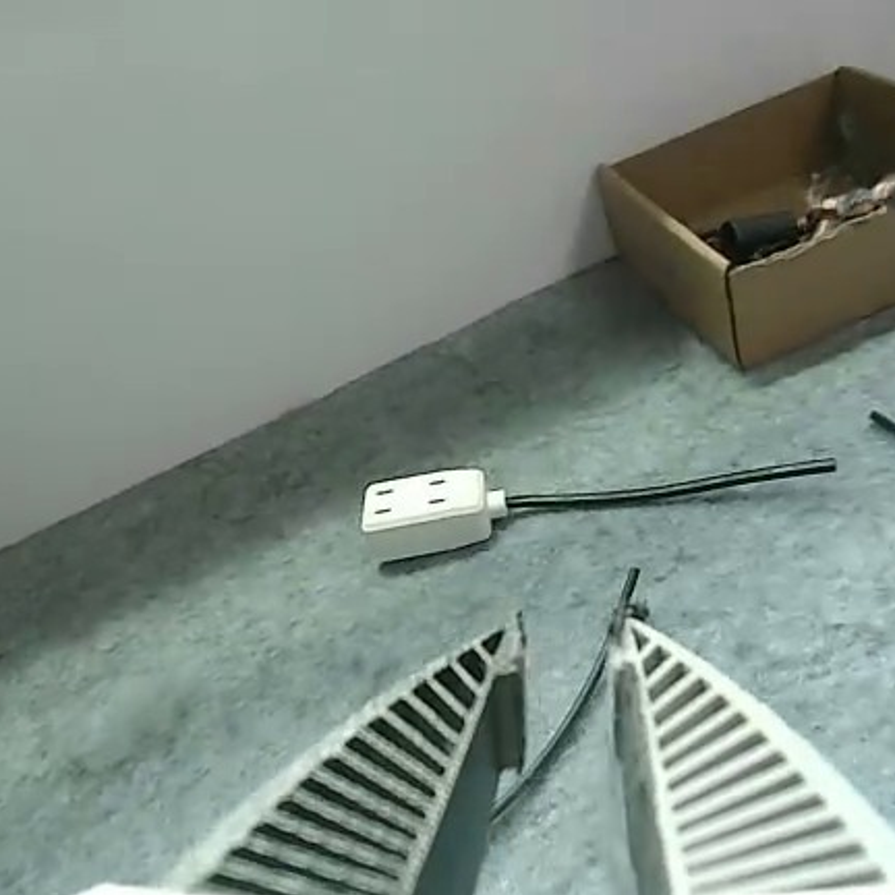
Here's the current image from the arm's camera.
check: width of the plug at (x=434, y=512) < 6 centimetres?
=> yep
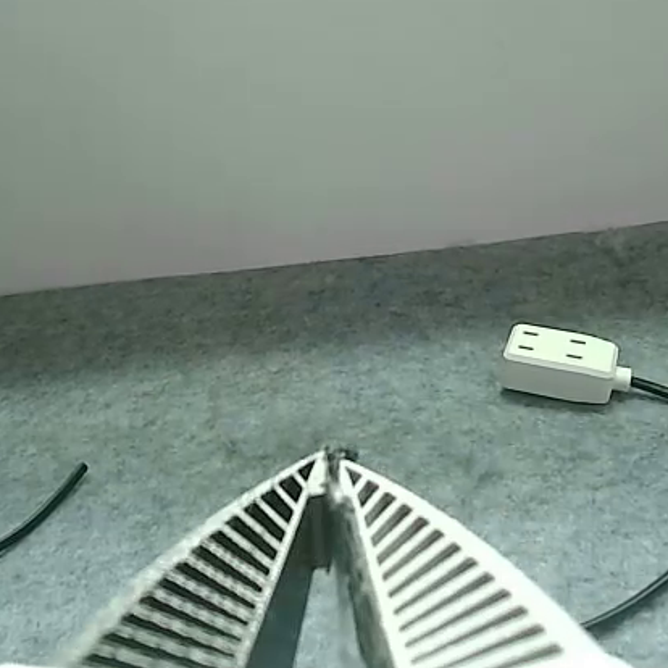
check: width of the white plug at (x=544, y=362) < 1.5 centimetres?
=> nope
